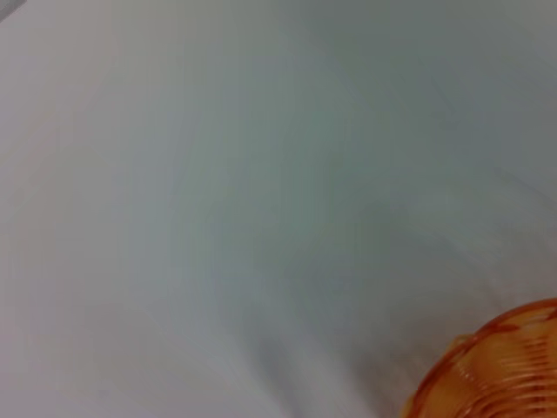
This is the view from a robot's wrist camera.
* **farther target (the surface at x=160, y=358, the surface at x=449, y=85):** the surface at x=449, y=85
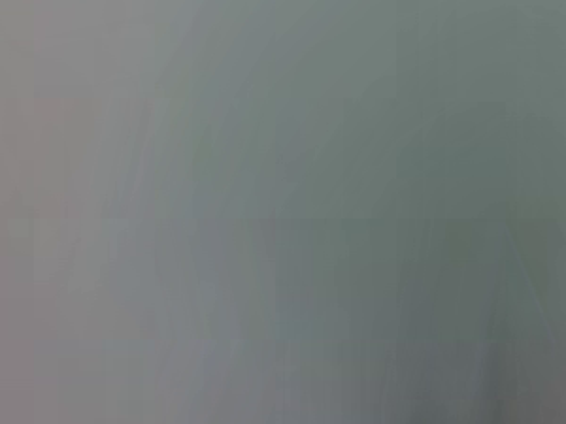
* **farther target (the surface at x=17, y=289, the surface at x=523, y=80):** the surface at x=523, y=80
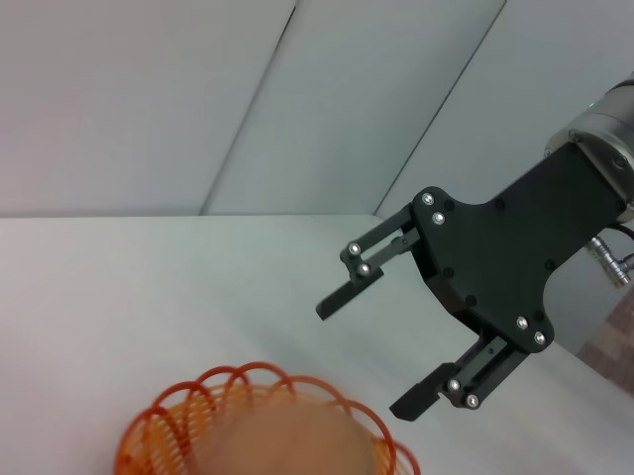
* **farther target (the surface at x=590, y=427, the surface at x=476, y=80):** the surface at x=476, y=80
